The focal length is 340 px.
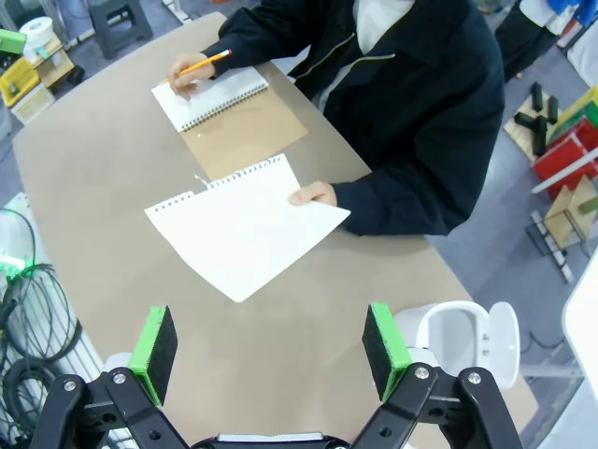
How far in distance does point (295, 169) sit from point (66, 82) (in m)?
1.810

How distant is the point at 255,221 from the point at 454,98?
14.32 inches

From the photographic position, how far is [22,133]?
0.569 m

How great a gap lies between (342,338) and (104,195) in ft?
1.627

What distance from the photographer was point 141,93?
0.622 meters

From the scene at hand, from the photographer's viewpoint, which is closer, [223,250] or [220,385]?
[223,250]

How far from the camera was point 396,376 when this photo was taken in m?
0.100

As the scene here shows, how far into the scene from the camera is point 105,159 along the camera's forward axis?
0.575m

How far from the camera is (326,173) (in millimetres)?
611

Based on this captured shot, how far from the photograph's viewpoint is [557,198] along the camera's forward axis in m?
1.515

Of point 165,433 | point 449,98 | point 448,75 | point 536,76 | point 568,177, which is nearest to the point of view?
point 165,433

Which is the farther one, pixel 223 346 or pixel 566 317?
pixel 566 317

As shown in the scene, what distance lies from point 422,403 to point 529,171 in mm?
2229

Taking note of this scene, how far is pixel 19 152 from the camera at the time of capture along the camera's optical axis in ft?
1.825

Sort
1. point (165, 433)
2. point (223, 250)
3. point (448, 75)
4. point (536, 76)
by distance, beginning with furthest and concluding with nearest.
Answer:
point (536, 76) > point (448, 75) > point (223, 250) > point (165, 433)

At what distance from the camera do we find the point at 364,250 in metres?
0.579

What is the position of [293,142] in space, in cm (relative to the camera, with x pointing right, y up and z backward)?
(-1.0, 16.9, -62.1)

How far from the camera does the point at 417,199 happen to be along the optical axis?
0.524 m

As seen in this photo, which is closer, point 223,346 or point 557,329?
point 223,346

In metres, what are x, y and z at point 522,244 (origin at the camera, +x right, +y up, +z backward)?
(1.248, -0.065, -1.615)

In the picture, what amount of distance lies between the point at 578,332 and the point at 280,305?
70.5 cm

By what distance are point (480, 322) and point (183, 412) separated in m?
0.481

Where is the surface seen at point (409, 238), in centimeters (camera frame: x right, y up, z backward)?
(19.9, -1.1, -59.3)
